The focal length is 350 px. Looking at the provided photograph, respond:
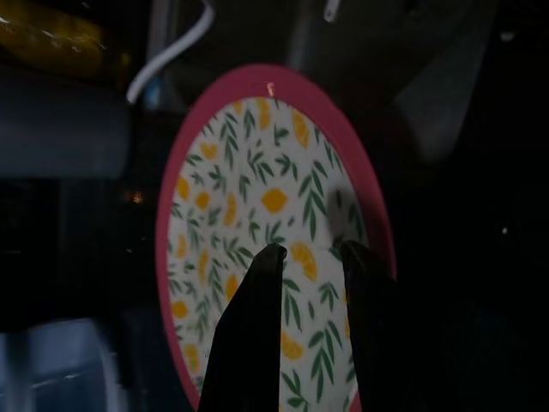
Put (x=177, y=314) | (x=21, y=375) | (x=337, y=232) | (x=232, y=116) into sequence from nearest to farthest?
(x=337, y=232), (x=232, y=116), (x=177, y=314), (x=21, y=375)

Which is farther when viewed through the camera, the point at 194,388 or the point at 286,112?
the point at 194,388

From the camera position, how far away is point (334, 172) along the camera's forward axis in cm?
13.5

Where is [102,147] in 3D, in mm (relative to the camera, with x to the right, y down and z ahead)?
(-205, -68, 400)

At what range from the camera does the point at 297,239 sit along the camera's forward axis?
0.532 ft

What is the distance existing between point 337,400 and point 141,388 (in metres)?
0.337

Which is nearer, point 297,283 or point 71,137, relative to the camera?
point 297,283

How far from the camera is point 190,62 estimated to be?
387 mm

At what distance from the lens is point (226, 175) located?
0.217 m

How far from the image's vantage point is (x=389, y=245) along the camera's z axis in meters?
0.108

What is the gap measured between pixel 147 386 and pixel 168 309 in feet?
0.541

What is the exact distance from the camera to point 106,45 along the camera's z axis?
1.420 ft

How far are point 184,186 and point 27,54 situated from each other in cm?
31.1

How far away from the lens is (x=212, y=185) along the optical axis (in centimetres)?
23.0

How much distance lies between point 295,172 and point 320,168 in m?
0.020

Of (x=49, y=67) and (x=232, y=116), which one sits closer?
(x=232, y=116)

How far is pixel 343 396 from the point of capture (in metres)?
0.134

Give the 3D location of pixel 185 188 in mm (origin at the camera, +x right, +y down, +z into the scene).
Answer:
(-69, -13, 255)

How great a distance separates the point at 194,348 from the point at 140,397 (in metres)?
0.219

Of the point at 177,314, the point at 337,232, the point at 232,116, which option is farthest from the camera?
the point at 177,314

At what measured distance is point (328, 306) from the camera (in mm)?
145

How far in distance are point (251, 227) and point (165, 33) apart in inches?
13.06

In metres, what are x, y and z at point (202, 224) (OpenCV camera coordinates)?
(-0.053, 0.013, 0.242)
